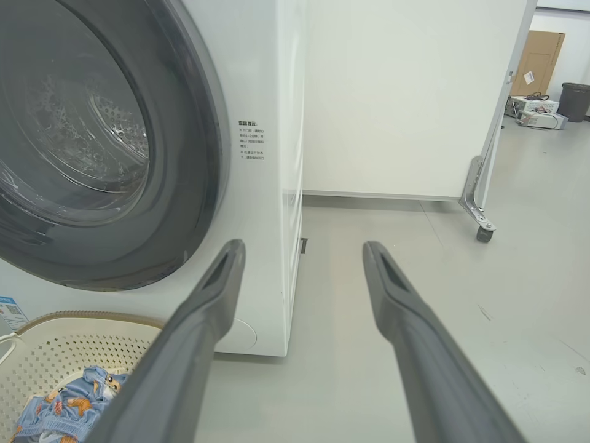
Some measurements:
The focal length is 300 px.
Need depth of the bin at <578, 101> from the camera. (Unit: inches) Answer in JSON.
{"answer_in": 90.6}
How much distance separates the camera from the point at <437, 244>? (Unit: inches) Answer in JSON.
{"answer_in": 35.7}
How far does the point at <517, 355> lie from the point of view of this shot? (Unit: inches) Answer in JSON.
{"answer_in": 23.2}
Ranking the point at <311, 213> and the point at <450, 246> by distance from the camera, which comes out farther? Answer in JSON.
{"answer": "point at <311, 213>"}
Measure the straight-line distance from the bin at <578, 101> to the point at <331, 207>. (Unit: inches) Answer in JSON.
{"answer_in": 100.4}
